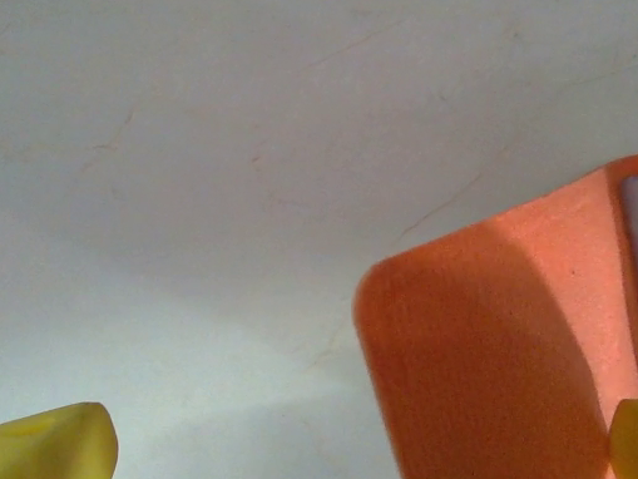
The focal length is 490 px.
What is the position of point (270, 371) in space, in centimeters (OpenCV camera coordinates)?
(-1.5, 4.0, 15.0)

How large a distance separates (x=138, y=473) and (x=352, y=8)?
0.170 m

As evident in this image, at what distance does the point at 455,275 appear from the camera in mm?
108

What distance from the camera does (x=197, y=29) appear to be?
0.134m

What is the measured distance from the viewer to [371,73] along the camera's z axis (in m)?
0.120

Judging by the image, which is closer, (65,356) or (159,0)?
(159,0)

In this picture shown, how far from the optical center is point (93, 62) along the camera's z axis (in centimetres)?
14.9

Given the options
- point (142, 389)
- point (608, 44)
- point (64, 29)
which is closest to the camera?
point (608, 44)

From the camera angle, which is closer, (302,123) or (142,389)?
(302,123)

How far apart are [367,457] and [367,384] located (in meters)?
0.024

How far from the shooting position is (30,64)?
0.157m

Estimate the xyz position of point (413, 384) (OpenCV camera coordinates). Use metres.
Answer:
(0.021, 0.032, 0.107)

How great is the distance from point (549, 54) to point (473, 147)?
0.026 metres

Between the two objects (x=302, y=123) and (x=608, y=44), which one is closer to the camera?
(x=608, y=44)

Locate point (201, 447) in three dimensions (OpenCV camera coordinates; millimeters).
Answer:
(-39, 70, 167)

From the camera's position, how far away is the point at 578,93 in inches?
4.12

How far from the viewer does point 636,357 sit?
4.12 inches

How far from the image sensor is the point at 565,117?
0.350 ft

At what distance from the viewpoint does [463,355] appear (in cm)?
10.7

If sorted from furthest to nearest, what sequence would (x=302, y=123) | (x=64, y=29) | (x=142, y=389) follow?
(x=142, y=389)
(x=64, y=29)
(x=302, y=123)

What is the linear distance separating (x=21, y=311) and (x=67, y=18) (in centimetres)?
10.3

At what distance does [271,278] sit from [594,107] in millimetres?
93

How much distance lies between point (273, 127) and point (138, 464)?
13.1 cm
